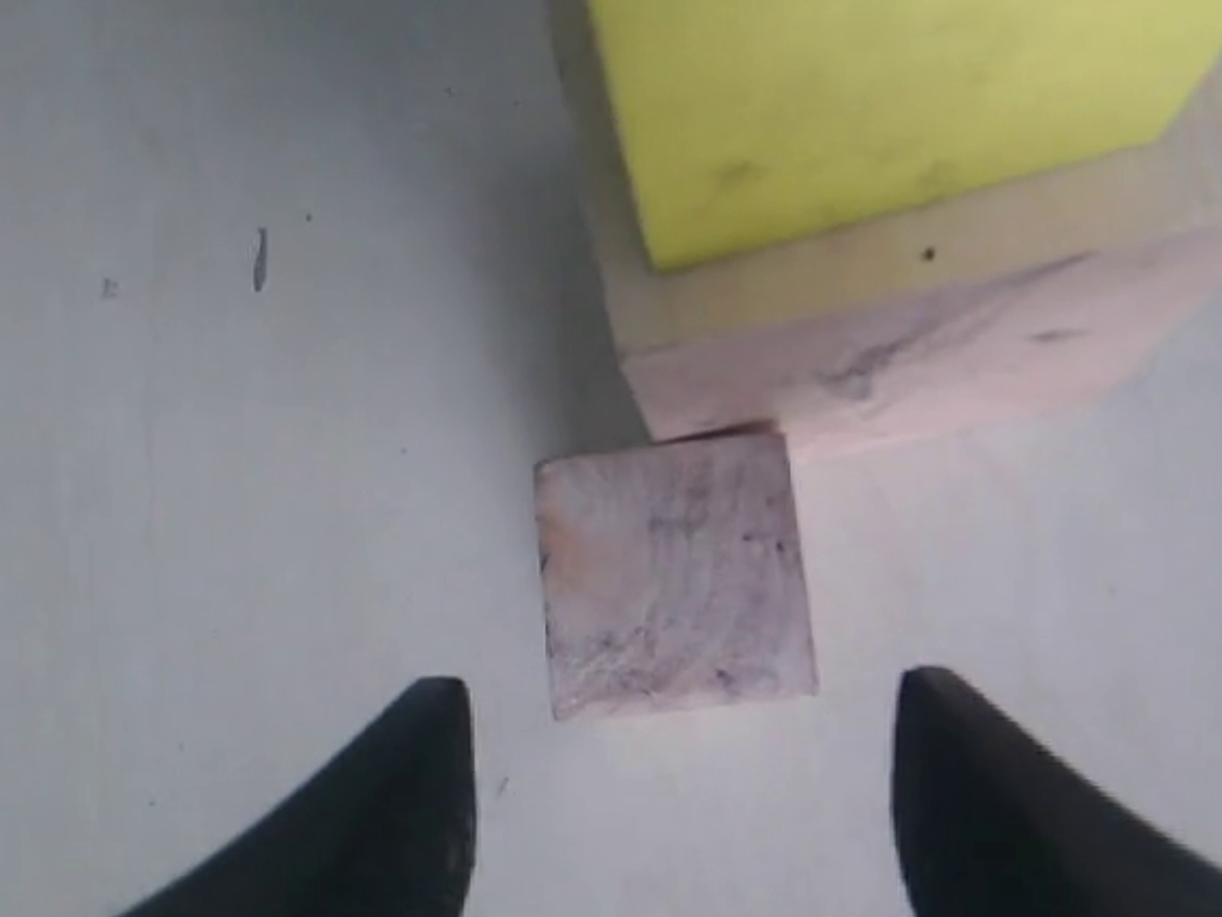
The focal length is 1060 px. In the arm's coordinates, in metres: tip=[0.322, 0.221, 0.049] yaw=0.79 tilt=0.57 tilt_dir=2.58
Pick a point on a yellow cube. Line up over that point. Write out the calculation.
Yellow cube: pixel (787, 110)
Spot straight below the gripper: (724, 721)
Error right in the picture ≈ 0.012 m
Error up in the picture ≈ 0.059 m
Picture right, in the arm's axes = (cos(yaw), sin(yaw)) = (cos(0.79), sin(0.79)) = (0.704, 0.710)
Picture up, in the arm's axes = (-sin(yaw), cos(yaw)) = (-0.710, 0.704)
Move = error right * picture right + error up * picture up = 0.012 * (0.704, 0.710) + 0.059 * (-0.710, 0.704) = (-0.033, 0.050) m
New position = tip + move = (0.322, 0.221) + (-0.033, 0.050) = (0.289, 0.271) m
Length of the move = sqrt((-0.033)^2 + 0.050^2) = 0.060 m
Lined up before the move (within 0.02 m)? 0.060 >= 0.02, so no
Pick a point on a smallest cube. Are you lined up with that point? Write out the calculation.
Smallest cube: pixel (671, 557)
Spot straight below the gripper: (724, 721)
Error right in the picture ≈ -0.006 m
Error up in the picture ≈ 0.024 m
Picture right, in the arm's axes = (cos(yaw), sin(yaw)) = (cos(0.79), sin(0.79)) = (0.704, 0.710)
Picture up, in the arm's axes = (-sin(yaw), cos(yaw)) = (-0.710, 0.704)
Move = error right * picture right + error up * picture up = -0.006 * (0.704, 0.710) + 0.024 * (-0.710, 0.704) = (-0.021, 0.013) m
New position = tip + move = (0.322, 0.221) + (-0.021, 0.013) = (0.301, 0.234) m
Length of the move = sqrt((-0.021)^2 + 0.013^2) = 0.025 m
Lined up (within 0.02 m)? 0.025 >= 0.02, so no
